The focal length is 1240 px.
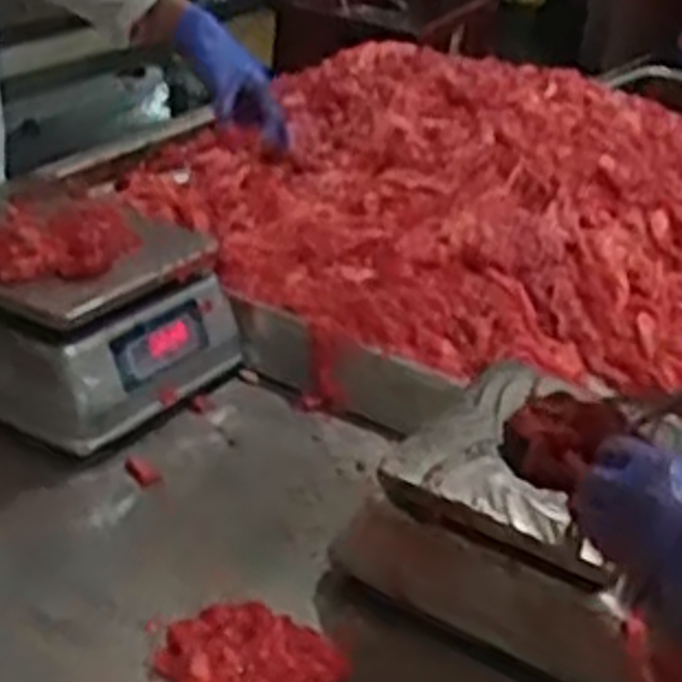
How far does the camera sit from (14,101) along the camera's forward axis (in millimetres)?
2577

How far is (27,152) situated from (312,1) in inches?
26.94

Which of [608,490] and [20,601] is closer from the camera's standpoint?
[608,490]

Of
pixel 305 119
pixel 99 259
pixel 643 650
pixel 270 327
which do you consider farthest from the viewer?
pixel 305 119

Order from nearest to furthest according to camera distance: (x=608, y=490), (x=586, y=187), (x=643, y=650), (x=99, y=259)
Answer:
(x=608, y=490)
(x=643, y=650)
(x=99, y=259)
(x=586, y=187)

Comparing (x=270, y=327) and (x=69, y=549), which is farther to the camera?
(x=270, y=327)

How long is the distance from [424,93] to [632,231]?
0.455 m

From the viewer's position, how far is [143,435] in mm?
1082

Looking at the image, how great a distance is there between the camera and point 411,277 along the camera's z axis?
129.8 cm

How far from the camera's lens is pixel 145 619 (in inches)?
34.47

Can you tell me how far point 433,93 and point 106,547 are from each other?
0.981 m

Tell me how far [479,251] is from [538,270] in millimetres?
67

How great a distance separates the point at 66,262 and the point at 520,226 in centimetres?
53.3

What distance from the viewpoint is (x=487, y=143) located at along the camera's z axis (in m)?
1.570

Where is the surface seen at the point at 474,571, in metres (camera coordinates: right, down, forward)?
(0.094, 0.162, 0.862)

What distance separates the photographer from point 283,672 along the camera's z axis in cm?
81.8

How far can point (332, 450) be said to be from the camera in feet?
3.612

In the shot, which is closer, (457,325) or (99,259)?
(99,259)

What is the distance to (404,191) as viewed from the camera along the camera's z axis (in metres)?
1.532

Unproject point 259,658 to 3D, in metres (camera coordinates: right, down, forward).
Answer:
(-0.054, 0.213, 0.822)

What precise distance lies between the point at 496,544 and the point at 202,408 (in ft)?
1.264

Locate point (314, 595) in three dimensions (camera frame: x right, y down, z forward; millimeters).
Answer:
(-20, 190, 919)

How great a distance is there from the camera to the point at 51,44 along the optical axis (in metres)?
2.280
